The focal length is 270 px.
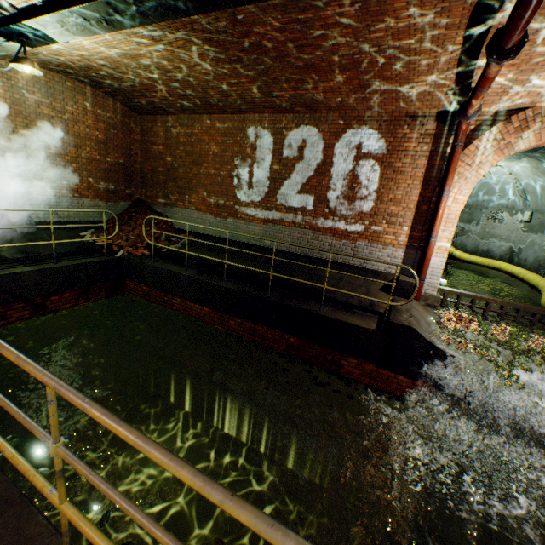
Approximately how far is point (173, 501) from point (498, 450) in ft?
23.0

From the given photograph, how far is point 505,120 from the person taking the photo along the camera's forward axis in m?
5.46

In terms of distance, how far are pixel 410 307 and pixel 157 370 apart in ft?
24.3

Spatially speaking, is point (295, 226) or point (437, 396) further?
point (295, 226)

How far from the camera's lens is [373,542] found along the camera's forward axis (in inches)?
227

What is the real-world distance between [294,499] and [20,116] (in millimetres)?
11779

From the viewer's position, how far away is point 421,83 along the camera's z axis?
5.30m

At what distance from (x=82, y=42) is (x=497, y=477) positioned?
36.4 ft

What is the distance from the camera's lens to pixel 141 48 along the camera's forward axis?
17.6ft

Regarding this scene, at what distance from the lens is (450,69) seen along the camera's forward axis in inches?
188

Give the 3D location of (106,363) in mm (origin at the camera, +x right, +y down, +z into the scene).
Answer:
(-5126, 2793, 8391)

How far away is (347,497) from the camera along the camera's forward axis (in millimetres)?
6273

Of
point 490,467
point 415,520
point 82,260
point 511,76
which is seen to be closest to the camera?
point 511,76

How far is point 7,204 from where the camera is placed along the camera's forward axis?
23.2 ft

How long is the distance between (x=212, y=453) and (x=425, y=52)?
9848 mm

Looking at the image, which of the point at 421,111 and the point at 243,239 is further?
the point at 243,239

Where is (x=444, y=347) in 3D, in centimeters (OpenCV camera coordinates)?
(307, 135, 487)

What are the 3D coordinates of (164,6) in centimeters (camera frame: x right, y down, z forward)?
(-133, -328, 336)

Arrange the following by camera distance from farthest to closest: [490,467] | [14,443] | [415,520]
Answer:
[415,520] > [490,467] > [14,443]

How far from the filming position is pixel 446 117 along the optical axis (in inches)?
235

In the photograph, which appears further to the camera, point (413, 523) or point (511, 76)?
point (413, 523)

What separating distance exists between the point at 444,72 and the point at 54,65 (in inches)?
354

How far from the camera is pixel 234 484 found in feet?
22.2
